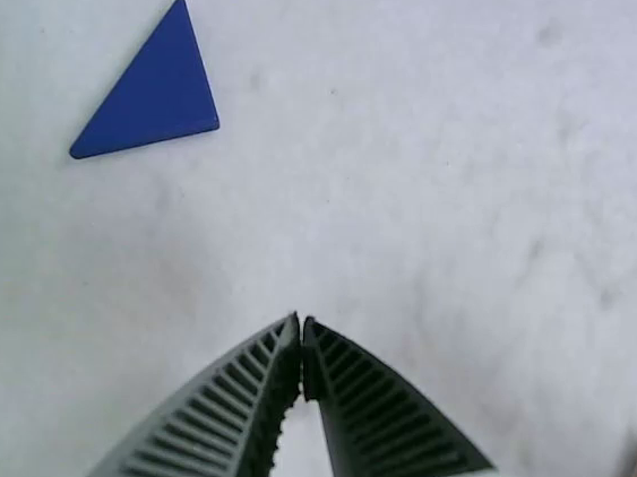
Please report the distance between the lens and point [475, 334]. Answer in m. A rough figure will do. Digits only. 0.18
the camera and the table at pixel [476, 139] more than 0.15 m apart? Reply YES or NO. YES.
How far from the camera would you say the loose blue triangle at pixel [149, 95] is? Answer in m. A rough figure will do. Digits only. 0.17
